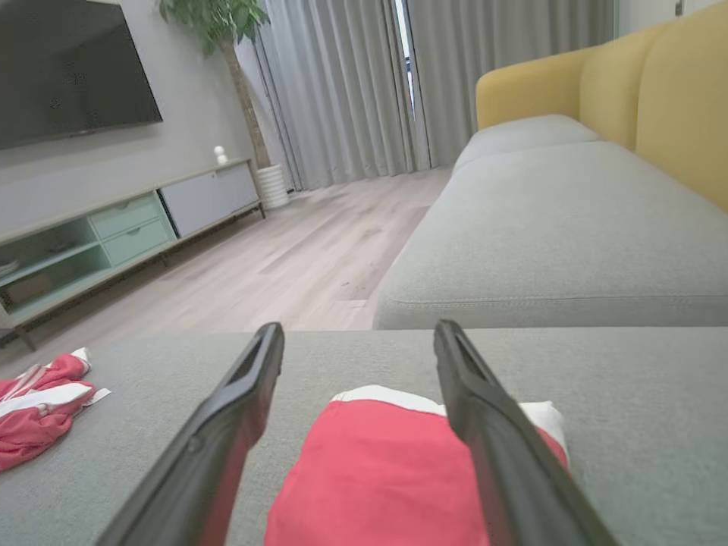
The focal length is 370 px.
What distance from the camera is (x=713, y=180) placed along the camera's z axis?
0.73 meters

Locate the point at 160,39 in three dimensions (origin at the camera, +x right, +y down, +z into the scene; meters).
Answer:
(-1.489, -1.705, 2.770)

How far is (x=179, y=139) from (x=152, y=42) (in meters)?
0.66

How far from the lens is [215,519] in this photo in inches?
2.41

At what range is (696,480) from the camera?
0.20 m

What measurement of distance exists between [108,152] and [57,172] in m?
0.36

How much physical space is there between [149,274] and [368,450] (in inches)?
102.51

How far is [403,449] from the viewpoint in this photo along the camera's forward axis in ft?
0.65

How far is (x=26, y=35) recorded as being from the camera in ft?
6.13

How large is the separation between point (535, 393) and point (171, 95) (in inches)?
130.14

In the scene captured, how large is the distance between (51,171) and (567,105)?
302.3cm

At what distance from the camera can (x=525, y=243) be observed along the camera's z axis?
0.60m

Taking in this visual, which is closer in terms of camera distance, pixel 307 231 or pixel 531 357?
pixel 531 357

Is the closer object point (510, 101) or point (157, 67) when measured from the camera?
point (510, 101)

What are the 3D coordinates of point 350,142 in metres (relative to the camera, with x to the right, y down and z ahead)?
(-0.137, -1.299, 3.834)

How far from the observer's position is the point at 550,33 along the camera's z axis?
3.00 metres

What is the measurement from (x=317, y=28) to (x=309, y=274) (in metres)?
2.86

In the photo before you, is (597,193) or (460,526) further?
(597,193)

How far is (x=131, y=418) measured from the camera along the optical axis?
36.2 centimetres

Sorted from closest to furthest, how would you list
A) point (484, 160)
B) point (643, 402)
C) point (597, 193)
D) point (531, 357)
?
point (643, 402)
point (531, 357)
point (597, 193)
point (484, 160)

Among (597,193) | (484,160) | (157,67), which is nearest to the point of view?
(597,193)

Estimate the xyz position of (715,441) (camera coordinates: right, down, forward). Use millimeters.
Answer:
(214, 102, 216)

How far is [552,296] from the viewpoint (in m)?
0.50
